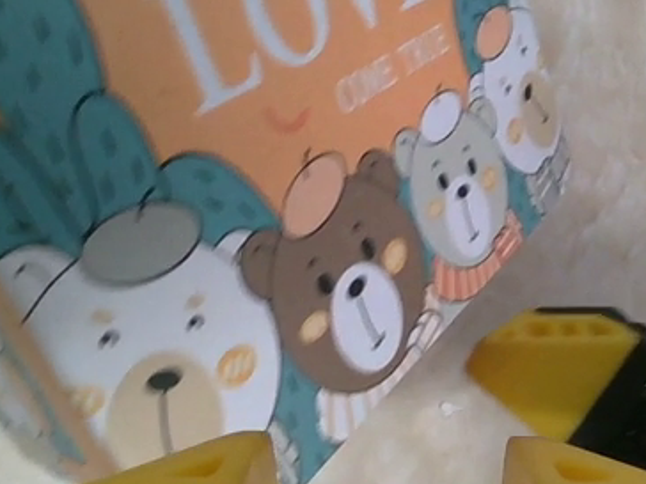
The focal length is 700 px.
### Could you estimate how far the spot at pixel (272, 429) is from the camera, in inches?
6in

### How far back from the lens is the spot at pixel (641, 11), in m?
0.45m

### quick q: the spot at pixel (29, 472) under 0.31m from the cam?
yes

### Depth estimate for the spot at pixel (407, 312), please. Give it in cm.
17cm

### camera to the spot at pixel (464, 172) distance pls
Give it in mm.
189mm

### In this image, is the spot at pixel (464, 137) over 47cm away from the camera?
no

